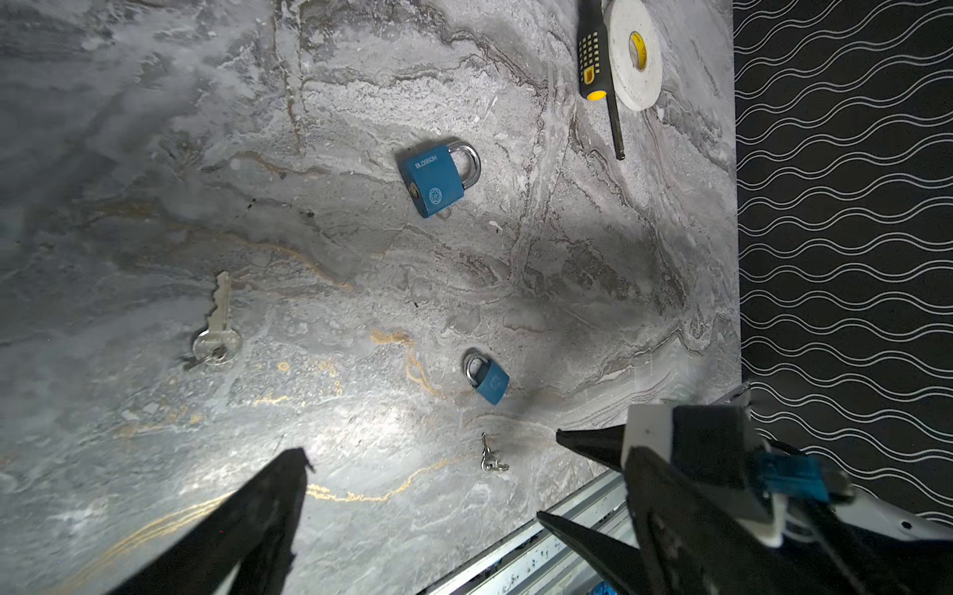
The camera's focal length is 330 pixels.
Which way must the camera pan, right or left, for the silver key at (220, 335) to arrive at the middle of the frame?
left
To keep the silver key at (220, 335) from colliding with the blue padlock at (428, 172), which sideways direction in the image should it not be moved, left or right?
right
